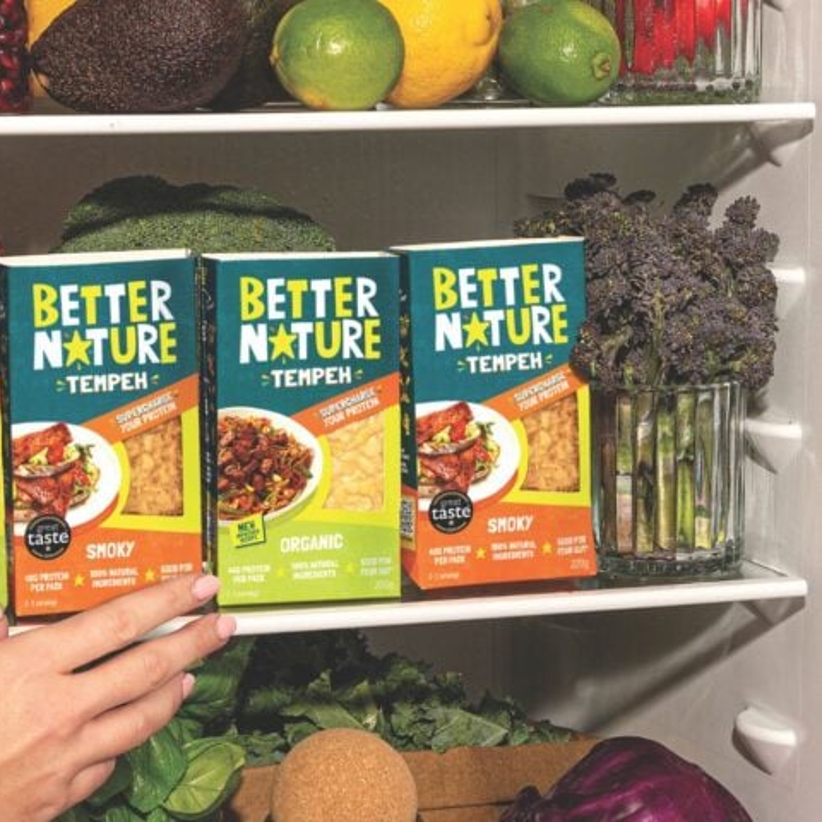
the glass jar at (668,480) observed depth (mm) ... 1207
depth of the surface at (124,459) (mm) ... 1151
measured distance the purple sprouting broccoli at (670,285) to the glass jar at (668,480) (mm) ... 93
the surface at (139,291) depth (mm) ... 1141
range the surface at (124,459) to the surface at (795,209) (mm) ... 337
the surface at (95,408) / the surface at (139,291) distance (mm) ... 55
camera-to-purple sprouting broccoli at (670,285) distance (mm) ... 1181
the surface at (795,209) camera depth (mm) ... 1212
